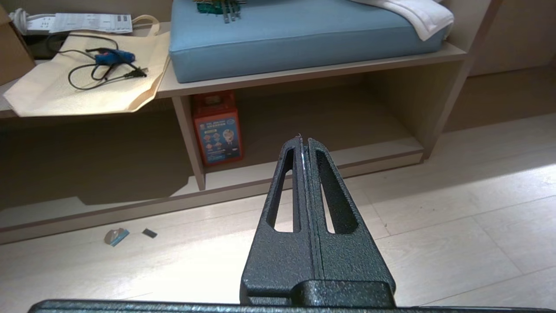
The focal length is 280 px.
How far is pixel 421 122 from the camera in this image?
1.002 meters

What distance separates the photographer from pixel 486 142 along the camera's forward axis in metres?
1.138

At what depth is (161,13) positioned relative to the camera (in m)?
0.964

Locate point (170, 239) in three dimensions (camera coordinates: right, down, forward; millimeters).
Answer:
(-324, 241, 835)

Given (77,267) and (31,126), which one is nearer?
(77,267)

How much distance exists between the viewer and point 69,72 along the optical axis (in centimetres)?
64.9

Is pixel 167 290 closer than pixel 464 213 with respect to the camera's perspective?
Yes

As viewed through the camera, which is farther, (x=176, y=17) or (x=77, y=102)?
(x=176, y=17)

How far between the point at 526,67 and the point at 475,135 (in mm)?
811

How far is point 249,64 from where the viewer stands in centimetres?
67.0

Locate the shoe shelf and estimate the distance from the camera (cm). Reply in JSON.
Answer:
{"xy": [369, 152], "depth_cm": 99.8}

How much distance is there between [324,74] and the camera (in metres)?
0.716

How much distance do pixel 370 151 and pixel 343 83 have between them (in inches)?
17.31

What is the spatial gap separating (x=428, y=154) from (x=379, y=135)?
191mm

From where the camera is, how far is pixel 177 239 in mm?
835

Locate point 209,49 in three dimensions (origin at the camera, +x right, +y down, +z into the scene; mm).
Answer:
(-155, -241, 628)

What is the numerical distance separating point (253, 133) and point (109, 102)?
54.8 centimetres

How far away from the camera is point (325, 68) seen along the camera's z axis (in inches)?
28.26
